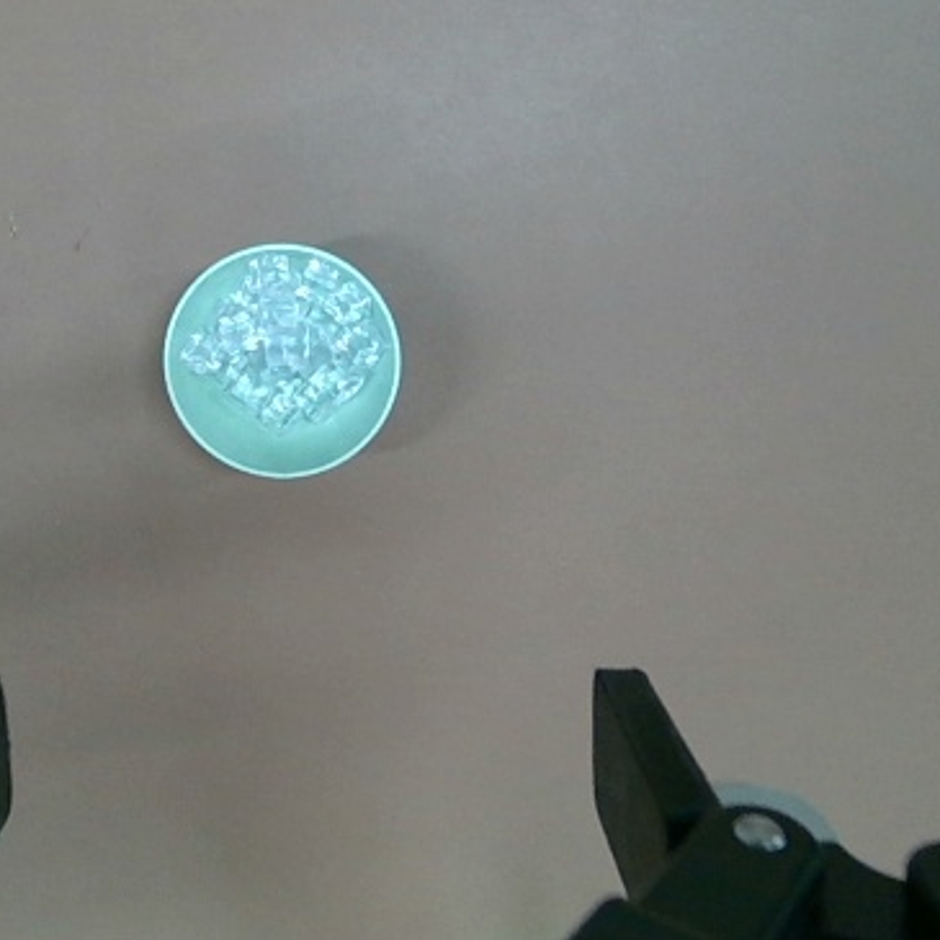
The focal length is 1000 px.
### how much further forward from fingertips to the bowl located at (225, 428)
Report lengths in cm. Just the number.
42.2

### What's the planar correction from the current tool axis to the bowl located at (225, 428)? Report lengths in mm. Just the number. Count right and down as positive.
-68, 48

